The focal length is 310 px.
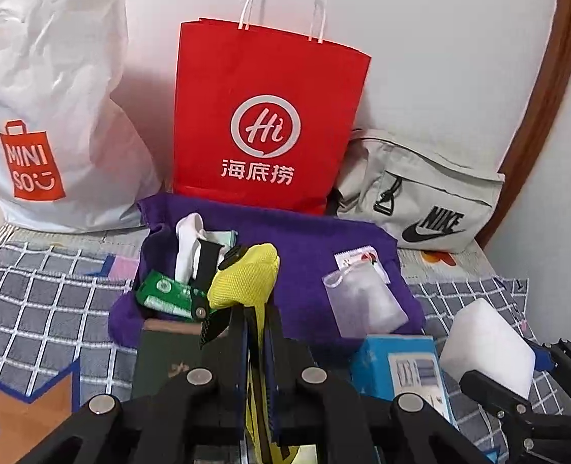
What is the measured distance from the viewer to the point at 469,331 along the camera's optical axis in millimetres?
170

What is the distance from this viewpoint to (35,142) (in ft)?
0.77

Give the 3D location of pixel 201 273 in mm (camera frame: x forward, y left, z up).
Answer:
(333, 92, -46)

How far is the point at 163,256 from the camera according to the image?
35.1 centimetres

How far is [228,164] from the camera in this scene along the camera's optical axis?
1.312ft

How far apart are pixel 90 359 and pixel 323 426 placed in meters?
0.29

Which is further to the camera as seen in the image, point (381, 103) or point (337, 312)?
point (381, 103)

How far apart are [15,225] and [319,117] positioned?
453mm

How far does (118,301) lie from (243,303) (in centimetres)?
21.7

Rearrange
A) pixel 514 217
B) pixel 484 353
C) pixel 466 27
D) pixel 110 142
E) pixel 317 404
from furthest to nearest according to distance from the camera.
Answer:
pixel 514 217
pixel 466 27
pixel 110 142
pixel 484 353
pixel 317 404

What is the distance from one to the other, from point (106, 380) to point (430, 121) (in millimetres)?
647

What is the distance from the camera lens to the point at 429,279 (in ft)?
1.57

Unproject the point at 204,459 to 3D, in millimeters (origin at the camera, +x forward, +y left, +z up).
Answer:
(172, 53, -161)

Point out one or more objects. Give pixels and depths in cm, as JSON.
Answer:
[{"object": "red paper bag", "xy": [268, 116], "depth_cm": 36.2}, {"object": "green packet", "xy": [166, 294], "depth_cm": 31.8}, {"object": "purple towel", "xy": [298, 239], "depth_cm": 45.9}, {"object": "translucent pouch", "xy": [361, 299], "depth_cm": 38.5}, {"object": "white sock", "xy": [189, 243], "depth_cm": 33.8}]

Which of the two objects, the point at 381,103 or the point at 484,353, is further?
the point at 381,103

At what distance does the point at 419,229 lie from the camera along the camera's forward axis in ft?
1.59

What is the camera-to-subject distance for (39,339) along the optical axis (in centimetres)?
24.1

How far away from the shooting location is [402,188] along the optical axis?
0.46m
